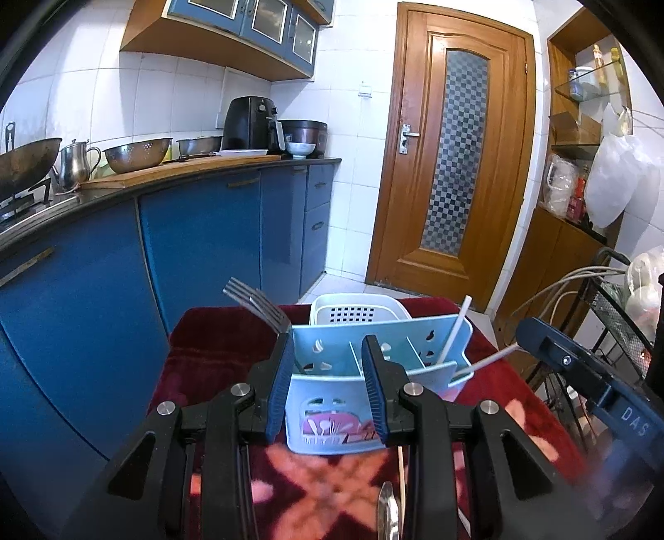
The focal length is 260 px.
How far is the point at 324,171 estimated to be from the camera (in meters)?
1.333

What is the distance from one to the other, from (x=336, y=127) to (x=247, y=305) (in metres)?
1.498

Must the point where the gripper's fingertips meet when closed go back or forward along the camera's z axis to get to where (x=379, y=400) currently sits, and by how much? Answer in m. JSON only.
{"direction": "back", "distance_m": 0.052}

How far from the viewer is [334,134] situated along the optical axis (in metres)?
1.382

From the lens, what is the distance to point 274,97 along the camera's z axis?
53.59 inches

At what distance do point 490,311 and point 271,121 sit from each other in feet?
5.579

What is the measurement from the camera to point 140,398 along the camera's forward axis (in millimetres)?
470

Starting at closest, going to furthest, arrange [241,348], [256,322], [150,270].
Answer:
1. [241,348]
2. [256,322]
3. [150,270]

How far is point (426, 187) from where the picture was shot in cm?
134.3

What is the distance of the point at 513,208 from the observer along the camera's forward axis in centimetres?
119.2

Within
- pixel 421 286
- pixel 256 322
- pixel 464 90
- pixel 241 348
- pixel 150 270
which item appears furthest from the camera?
pixel 421 286

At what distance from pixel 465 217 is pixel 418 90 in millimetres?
797

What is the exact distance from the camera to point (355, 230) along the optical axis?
161.4 cm

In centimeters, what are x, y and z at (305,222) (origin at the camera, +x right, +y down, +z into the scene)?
(-13.2, -27.5, 127.0)

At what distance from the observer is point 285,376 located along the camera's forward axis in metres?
0.096

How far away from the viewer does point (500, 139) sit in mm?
1060

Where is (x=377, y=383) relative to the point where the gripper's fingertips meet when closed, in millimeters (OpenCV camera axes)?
(17, 3, -46)

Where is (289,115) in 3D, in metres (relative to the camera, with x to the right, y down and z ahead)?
(-0.275, -1.043, 1.399)

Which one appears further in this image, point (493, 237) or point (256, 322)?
point (493, 237)

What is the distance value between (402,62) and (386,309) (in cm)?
147.7

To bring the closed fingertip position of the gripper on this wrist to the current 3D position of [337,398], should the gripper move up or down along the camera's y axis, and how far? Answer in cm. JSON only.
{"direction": "down", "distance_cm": 6.0}

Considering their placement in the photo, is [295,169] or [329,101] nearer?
[295,169]

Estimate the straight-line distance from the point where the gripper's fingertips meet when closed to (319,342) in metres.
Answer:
0.106

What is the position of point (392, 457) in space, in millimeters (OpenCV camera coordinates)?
(68, 202, 229)

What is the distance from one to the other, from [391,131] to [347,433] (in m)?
1.473

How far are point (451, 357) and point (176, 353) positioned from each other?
0.387 m

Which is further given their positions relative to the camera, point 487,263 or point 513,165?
point 487,263
